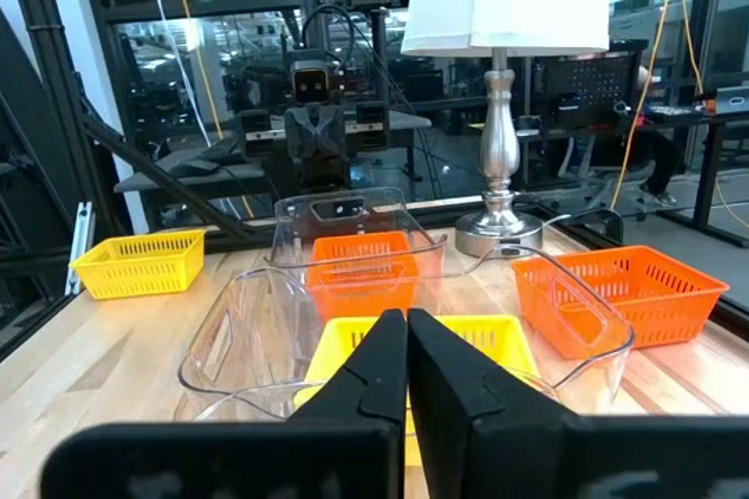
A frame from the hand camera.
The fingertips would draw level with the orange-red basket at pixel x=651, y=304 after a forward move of 9.7 inches.
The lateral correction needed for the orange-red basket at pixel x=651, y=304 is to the right.
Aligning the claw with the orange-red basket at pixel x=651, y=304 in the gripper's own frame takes 9.3 inches to the right and 4.7 inches down.
